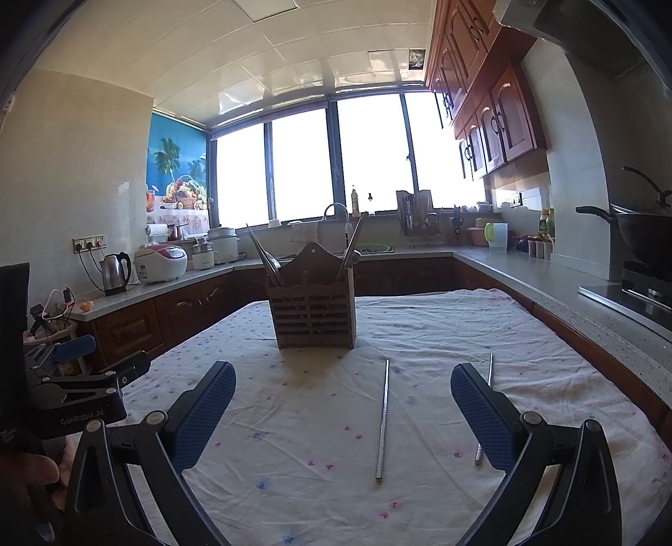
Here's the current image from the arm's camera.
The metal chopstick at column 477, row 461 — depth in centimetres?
16.6
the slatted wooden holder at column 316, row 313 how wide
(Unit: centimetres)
15.0
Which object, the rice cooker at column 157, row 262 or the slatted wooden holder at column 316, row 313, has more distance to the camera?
rice cooker
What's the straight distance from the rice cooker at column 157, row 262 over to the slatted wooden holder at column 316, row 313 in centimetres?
120.9
